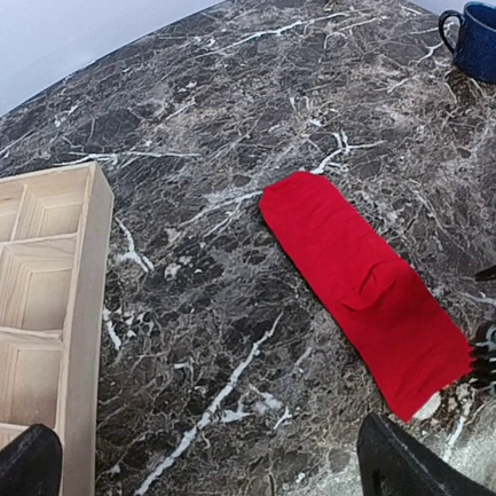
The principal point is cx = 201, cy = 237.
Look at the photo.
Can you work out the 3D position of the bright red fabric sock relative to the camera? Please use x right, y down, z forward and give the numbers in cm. (15.6, 8.3, 25.3)
